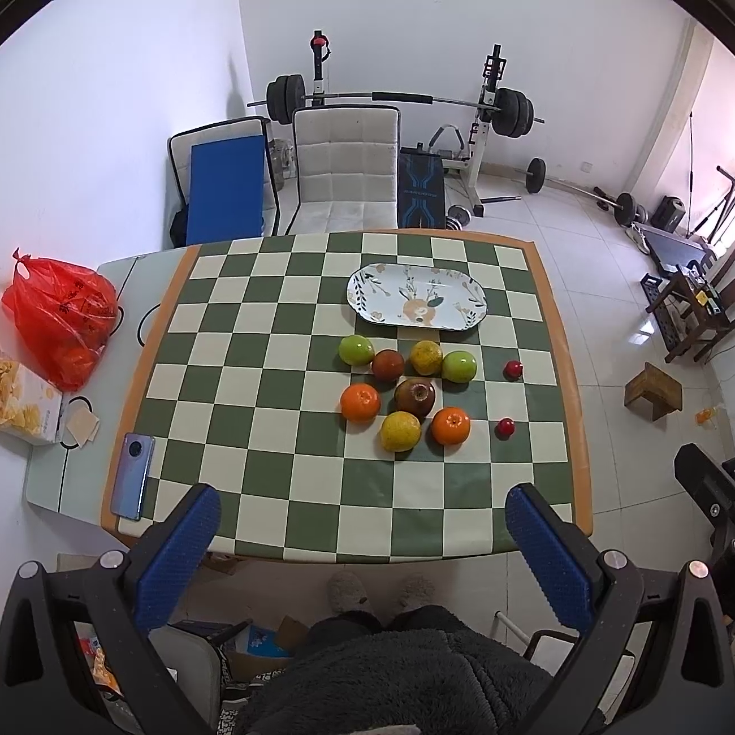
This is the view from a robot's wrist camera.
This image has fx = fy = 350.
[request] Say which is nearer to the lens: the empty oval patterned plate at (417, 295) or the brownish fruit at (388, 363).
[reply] The brownish fruit.
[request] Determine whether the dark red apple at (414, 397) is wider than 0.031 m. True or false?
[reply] True
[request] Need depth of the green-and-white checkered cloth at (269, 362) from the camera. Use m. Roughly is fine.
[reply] The green-and-white checkered cloth at (269, 362) sits about 0.61 m away.
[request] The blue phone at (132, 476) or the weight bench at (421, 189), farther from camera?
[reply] It's the weight bench.
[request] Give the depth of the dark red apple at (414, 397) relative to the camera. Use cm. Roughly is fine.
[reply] I'd say 52 cm.
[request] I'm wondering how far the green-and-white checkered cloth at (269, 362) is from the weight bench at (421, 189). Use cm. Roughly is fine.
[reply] It's about 161 cm.
